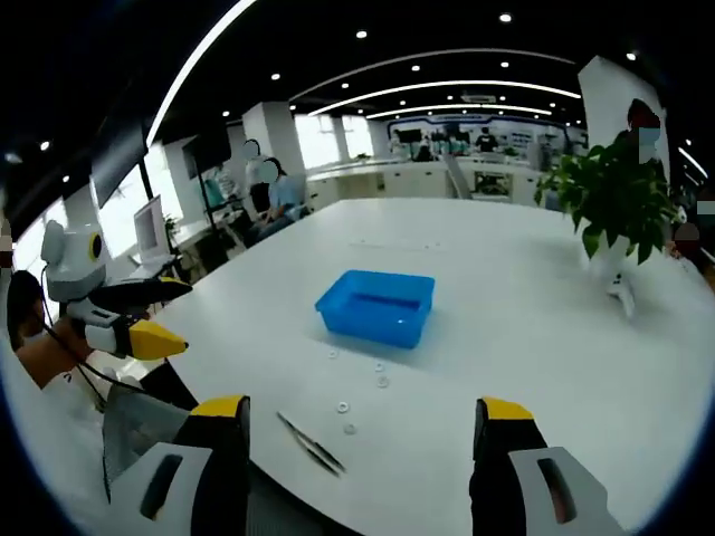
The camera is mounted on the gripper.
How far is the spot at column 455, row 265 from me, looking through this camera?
0.50 meters.
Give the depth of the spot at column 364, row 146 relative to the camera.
5.68 meters.
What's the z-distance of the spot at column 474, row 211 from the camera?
0.80 meters.
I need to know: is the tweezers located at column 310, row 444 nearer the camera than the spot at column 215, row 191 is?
Yep.
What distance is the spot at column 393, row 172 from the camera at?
2.65 meters.
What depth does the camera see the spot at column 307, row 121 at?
4.51 meters.
